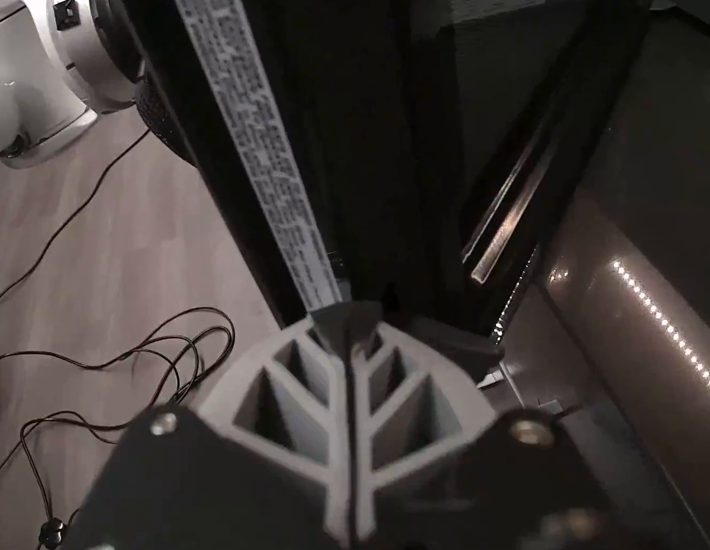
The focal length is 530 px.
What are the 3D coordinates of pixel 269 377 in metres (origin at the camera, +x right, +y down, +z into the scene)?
(-0.015, 0.019, 0.098)

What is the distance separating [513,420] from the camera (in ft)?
0.27

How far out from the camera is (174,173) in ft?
6.03

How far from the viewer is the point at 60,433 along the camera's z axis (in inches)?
49.41

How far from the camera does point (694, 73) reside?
0.33m

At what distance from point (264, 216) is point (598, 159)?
0.26 meters

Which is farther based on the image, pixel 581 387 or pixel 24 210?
pixel 24 210

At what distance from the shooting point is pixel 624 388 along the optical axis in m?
0.22

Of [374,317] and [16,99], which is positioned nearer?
[374,317]

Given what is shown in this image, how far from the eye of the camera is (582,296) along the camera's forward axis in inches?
9.99

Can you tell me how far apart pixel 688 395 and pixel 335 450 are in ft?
0.65

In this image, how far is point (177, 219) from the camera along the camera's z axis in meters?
1.67

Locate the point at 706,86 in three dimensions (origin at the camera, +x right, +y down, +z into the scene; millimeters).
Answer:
(242, -123, 324)

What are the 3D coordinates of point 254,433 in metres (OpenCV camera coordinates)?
(-0.017, 0.027, 0.090)

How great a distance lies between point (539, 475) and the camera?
0.07 m

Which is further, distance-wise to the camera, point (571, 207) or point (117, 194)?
point (117, 194)

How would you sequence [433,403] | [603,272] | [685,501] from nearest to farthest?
[433,403] → [685,501] → [603,272]

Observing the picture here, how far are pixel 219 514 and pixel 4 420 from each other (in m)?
1.57

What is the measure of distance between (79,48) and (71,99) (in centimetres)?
4.6

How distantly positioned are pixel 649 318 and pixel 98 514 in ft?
0.80

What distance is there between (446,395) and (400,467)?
1.8 cm

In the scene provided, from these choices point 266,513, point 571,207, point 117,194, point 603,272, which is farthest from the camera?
point 117,194

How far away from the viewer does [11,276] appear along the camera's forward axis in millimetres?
1666
